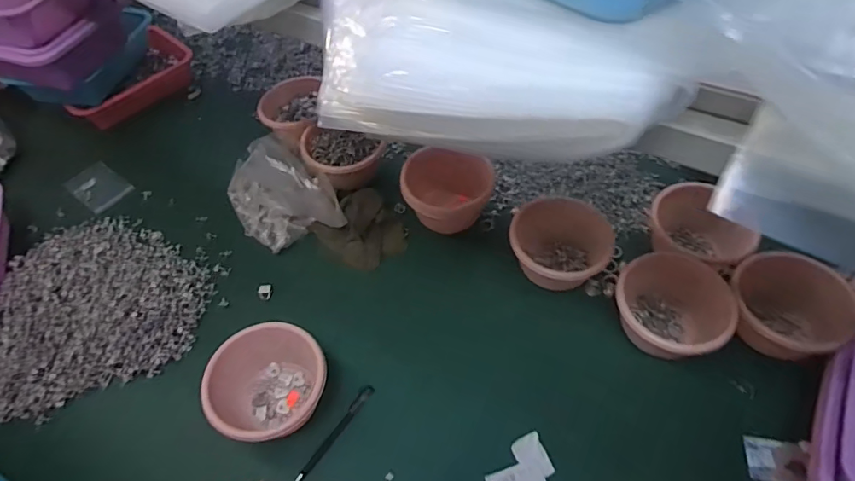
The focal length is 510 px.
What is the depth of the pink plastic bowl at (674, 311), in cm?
72.2
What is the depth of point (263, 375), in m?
0.612
